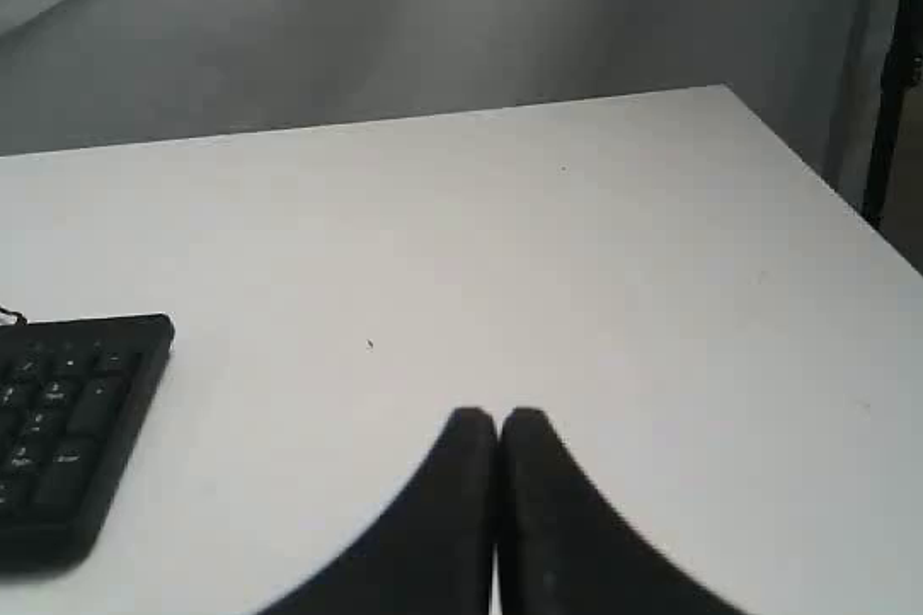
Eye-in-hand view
To reach the keyboard @ column 48, row 397, the hand has to go left.
Projected onto the approach axis, the distance from the fingertips to the keyboard @ column 48, row 397 comes to 23 cm.
